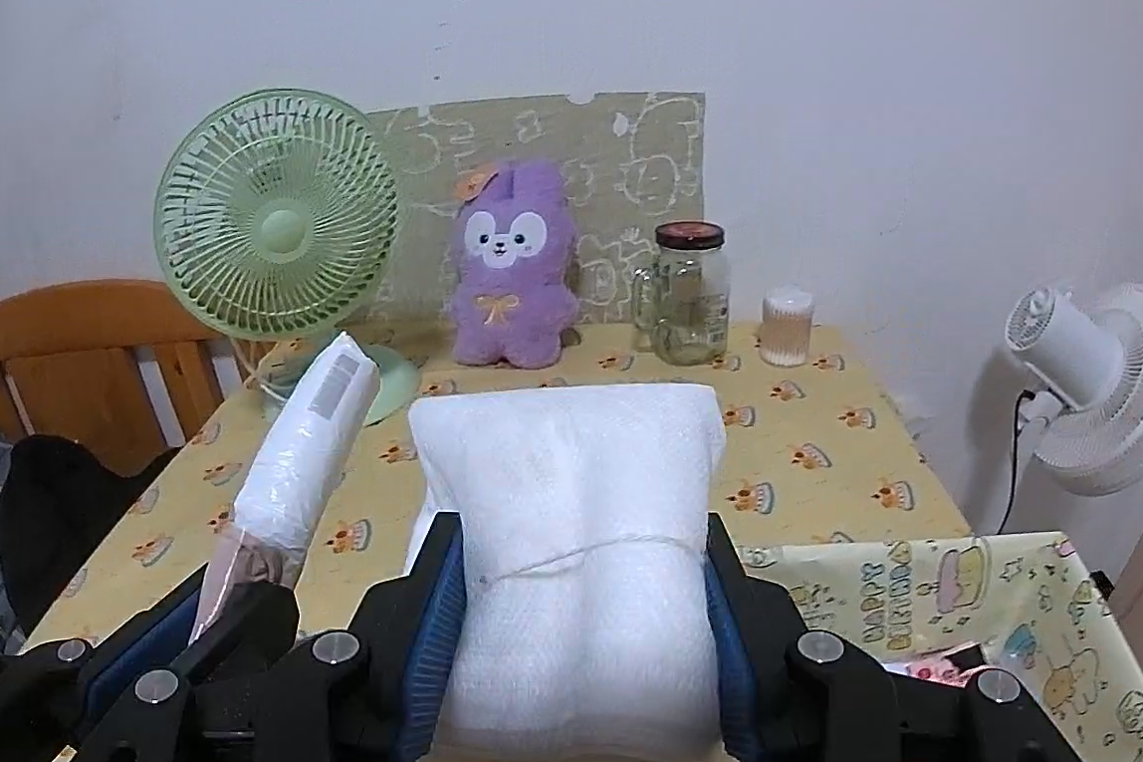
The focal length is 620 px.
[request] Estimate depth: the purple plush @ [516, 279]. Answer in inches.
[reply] ~25.0 inches
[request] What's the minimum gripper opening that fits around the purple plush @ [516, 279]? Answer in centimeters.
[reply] ~12.1 centimeters
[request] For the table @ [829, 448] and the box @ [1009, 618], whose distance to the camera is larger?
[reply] the table
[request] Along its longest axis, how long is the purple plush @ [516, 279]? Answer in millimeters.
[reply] ~233 millimeters
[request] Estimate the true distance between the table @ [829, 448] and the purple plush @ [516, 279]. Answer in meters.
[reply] ~0.354 meters
